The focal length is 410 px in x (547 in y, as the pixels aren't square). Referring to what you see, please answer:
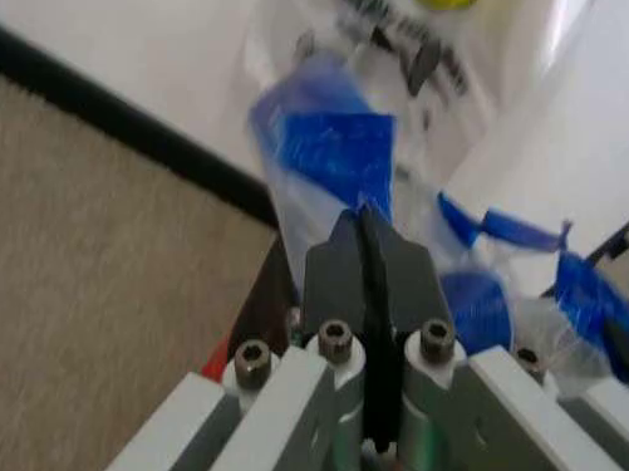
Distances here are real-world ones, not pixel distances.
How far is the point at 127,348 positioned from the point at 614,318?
1.429 feet

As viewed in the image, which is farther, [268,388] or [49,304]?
[49,304]

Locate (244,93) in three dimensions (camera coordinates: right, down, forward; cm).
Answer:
(-8.6, -13.3, 50.9)

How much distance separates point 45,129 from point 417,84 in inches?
17.68

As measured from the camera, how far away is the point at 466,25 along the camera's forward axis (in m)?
0.448

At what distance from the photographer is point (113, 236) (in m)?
0.478

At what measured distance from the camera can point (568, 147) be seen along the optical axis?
57.1 cm

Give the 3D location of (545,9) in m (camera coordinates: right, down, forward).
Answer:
(0.219, -0.161, 0.375)

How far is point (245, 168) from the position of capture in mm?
574

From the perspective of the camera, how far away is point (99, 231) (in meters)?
0.470

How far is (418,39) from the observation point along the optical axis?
450 millimetres

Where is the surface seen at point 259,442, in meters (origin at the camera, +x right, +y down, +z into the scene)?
(-0.009, 0.025, 0.065)

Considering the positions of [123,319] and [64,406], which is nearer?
[64,406]

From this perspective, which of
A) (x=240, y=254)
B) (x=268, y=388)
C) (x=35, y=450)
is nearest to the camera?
(x=268, y=388)

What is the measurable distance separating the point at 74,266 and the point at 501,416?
0.466 m

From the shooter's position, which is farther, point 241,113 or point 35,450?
point 241,113

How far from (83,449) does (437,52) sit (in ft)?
1.564

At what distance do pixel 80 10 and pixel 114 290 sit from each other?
0.773 ft

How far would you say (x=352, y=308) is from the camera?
99mm

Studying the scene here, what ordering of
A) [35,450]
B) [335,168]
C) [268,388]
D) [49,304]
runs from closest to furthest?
[268,388] → [335,168] → [35,450] → [49,304]

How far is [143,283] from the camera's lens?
1.548ft

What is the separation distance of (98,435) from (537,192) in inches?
24.63

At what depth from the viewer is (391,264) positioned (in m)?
0.110
